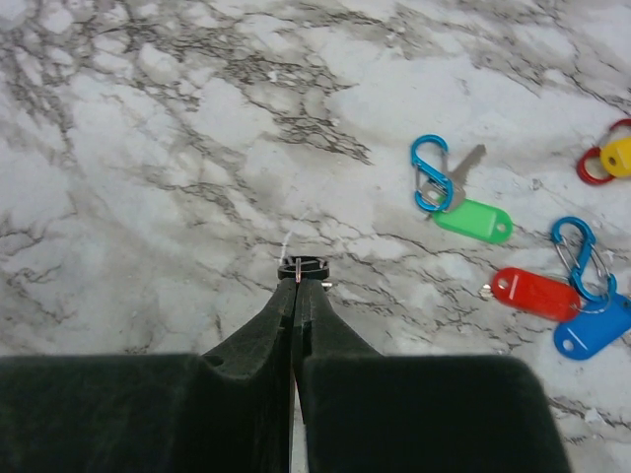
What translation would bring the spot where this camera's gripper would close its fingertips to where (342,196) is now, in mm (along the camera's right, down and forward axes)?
(23, -44, 93)

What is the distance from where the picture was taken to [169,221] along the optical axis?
245 mm

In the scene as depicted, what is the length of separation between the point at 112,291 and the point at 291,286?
0.516 ft

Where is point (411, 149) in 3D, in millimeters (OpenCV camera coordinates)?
(59, -56, 244)

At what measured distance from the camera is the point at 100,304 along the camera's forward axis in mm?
236

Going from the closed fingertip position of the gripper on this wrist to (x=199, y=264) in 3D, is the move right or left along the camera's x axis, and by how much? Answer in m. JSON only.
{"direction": "left", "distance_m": 0.065}

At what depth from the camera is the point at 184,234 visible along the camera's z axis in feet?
0.796

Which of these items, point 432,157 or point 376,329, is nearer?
point 376,329

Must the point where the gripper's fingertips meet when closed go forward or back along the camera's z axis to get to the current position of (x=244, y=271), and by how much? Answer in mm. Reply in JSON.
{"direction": "forward", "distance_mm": 86}

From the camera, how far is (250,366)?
7.0 centimetres

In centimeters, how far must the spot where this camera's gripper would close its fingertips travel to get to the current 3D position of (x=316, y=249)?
8.7

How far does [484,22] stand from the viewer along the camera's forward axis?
26.5 centimetres

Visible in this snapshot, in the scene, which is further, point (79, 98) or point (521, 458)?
point (79, 98)

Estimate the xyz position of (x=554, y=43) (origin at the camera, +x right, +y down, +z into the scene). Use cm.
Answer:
(16.0, -13.1, 25.9)

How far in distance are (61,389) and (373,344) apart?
0.202m

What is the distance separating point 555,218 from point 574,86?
0.093 m

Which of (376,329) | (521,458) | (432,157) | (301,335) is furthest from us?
(432,157)

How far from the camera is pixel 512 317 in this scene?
0.722 feet

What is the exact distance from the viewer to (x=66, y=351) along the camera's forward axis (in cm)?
23.1

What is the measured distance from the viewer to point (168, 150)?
25.7 cm

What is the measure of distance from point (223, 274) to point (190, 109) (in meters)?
0.116

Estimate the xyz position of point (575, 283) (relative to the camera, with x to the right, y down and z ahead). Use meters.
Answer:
(0.146, 0.025, 0.217)

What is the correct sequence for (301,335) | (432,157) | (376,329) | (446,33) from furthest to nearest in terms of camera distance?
(446,33), (432,157), (376,329), (301,335)

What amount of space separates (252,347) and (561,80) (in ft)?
0.901

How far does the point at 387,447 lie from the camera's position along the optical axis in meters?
0.030

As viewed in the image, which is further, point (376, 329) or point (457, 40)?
point (457, 40)

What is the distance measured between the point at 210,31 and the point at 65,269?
0.625 ft
